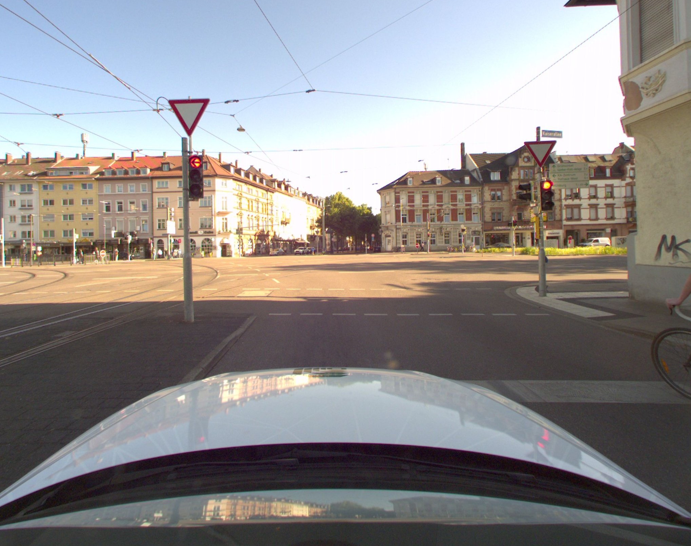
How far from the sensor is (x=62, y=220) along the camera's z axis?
53666 mm

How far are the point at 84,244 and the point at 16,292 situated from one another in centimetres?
5427

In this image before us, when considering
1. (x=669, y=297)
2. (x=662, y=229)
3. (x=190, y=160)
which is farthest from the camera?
(x=662, y=229)

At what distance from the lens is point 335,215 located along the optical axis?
65906 millimetres

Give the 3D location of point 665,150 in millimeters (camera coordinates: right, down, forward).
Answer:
(6650, -2570, 7325)

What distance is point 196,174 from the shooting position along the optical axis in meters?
5.93

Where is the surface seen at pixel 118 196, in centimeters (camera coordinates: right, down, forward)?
(-4035, -1326, 5387)

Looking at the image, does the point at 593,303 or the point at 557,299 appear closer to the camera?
the point at 593,303

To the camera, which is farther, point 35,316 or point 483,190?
point 483,190

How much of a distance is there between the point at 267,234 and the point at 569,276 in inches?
2487

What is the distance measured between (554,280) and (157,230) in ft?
194

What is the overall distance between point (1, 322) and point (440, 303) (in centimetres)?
950

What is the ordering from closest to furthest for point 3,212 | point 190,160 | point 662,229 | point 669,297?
point 669,297 → point 190,160 → point 662,229 → point 3,212

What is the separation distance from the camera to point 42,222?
53.0 metres

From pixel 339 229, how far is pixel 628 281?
66.3 metres

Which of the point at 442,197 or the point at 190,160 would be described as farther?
the point at 442,197

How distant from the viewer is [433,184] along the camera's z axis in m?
57.9

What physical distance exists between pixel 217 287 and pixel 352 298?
4988 mm

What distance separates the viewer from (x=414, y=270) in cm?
1761

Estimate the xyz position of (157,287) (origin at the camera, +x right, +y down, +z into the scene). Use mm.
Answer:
(-6829, 507, 11422)

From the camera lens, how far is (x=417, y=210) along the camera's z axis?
5811 cm

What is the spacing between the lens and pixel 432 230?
58.6m

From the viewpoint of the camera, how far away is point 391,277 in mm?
14602
